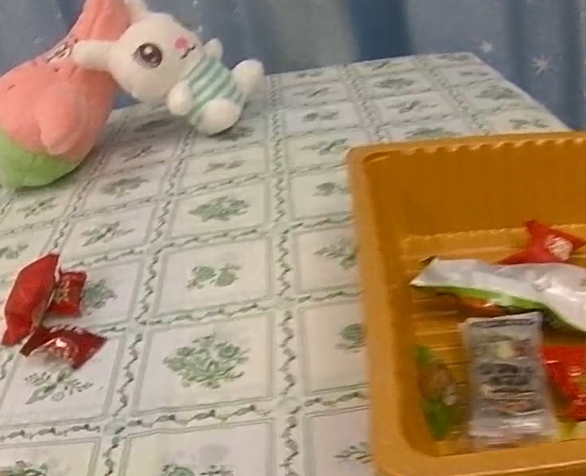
Question: Which lies at the greater depth: point (169,82) or point (563,466)?
A) point (563,466)
B) point (169,82)
Answer: B

Question: Checking: how far is point (582,280) from my camera right now?
A) 63.4 cm
B) 32.4 cm
C) 123.9 cm
Answer: B

Question: Range to point (346,352)?
A) 33.6 cm
B) 7.2 cm
C) 15.6 cm
Answer: A

Question: Say how much deeper point (554,65) sits than point (254,264).
A) 68.3 cm
B) 25.5 cm
C) 41.7 cm
D) 15.6 cm
Answer: C

Question: Let me know the depth of point (349,9).
A) 336.4 cm
B) 161.8 cm
C) 77.8 cm
D) 37.4 cm
Answer: C

Question: How far does point (346,352) sit from point (563,466)?
A) 16.8 cm
B) 35.0 cm
Answer: A

